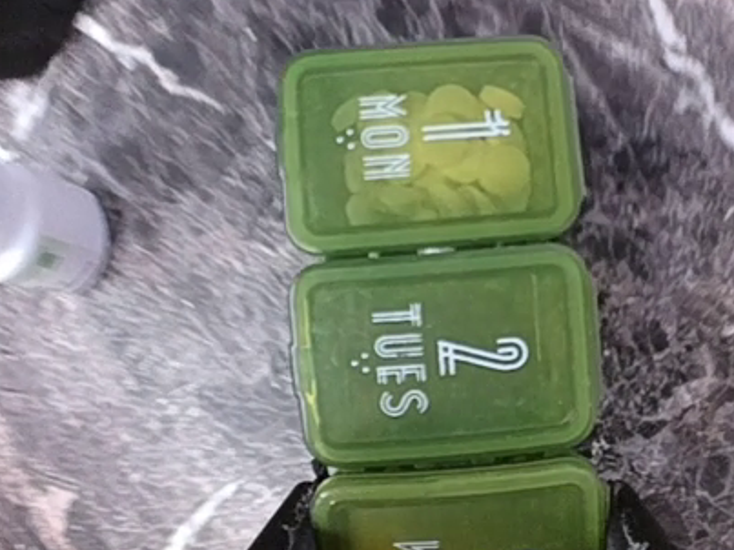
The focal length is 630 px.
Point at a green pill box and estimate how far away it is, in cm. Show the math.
Position in the image: (439, 323)
Endpoints: (293, 371), (600, 344)
Apparent size = √((600 − 293)² + (371 − 344)²) = 308 px
True size ≈ 4.1 cm
Distance from the camera = focal length × true size / apparent size = 630 × 4.1 / 308 = 8.4 cm
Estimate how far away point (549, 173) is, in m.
0.083
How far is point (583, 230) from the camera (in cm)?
14.7
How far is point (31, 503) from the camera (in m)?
0.138
